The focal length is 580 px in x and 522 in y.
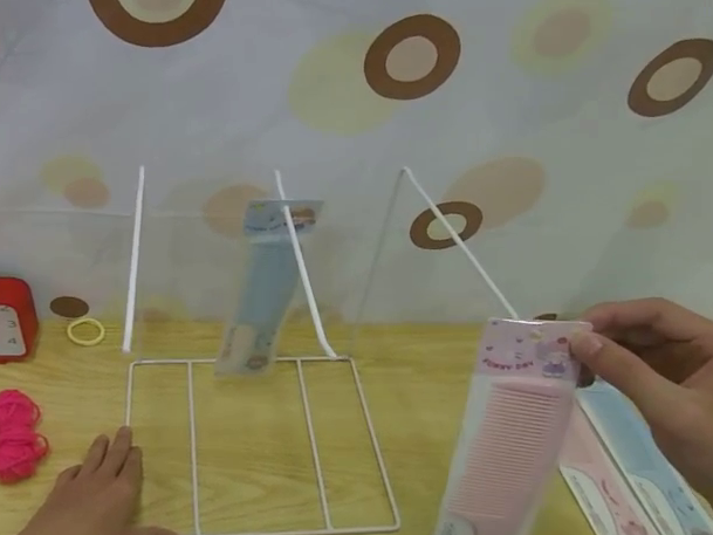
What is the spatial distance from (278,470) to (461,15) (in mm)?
469

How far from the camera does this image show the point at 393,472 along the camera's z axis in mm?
613

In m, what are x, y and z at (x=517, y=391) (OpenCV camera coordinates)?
(0.091, 0.080, 0.368)

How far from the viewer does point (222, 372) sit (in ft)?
1.93

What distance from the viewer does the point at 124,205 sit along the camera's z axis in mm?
526

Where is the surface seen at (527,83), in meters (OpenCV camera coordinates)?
(0.138, -0.170, 0.526)

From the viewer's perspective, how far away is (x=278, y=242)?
1.518ft

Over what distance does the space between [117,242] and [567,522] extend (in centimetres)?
52.5

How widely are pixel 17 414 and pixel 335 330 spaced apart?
1.155ft

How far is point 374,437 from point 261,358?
0.488 feet

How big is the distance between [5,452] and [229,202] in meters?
0.33

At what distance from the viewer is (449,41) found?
1.559 feet

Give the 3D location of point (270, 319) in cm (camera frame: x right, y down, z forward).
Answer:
(-8.0, 5.4, 53.6)

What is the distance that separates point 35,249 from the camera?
1.785 ft

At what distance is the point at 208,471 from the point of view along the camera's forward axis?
546 millimetres

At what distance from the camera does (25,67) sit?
40.5 cm

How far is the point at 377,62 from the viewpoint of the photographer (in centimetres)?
47.2
